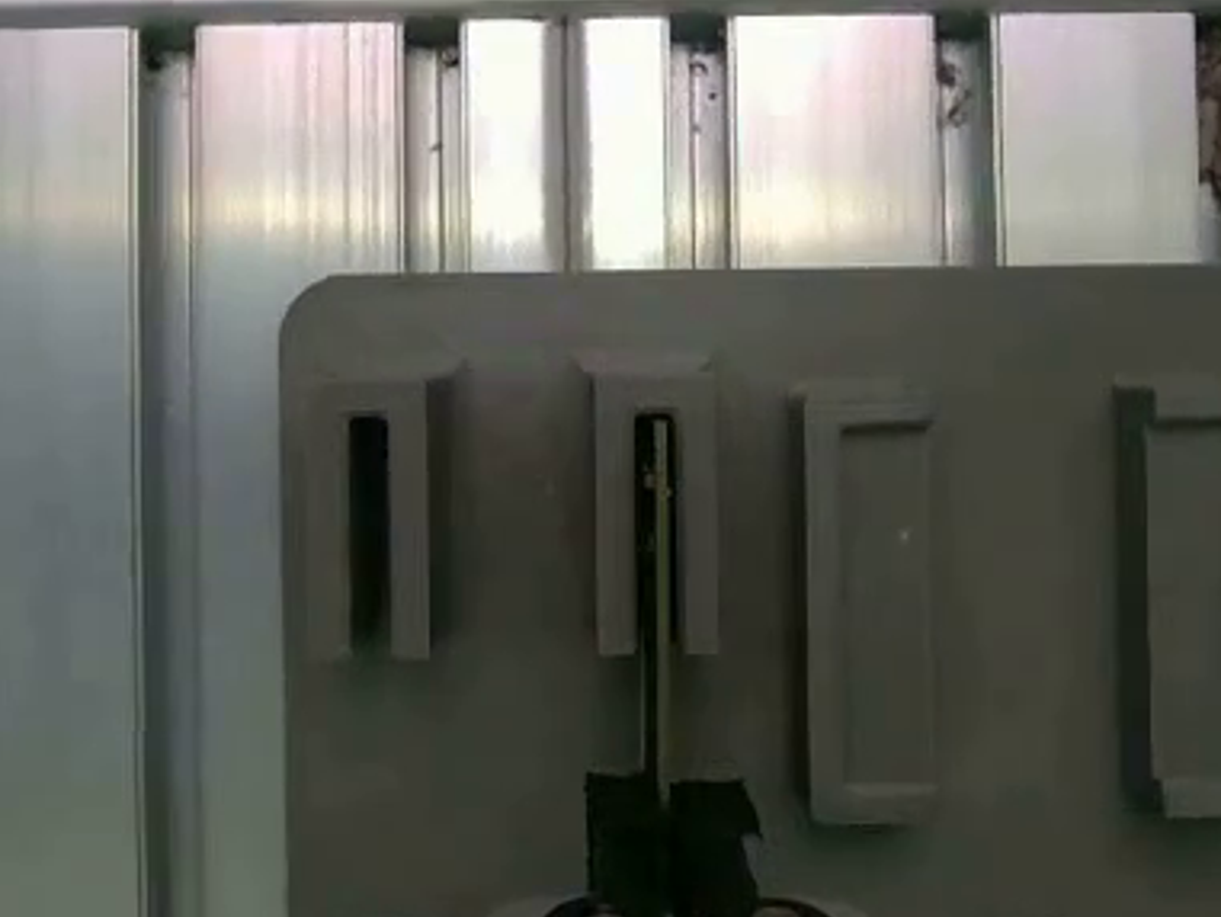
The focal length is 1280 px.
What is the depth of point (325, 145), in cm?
19.0
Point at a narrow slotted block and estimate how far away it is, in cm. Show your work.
Location: (1200, 447)
Opposite edges: (1197, 382), (1203, 815)
Apparent span = sqrt((1203 - 1197)^2 + (815 - 382)^2) = 433 px
Physical span: about 5.8 cm
Distance from the camera = focal length * physical span / apparent span = 1280 * 5.8 / 433 = 17.1 cm
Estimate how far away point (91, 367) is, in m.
0.190
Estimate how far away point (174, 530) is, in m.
0.190
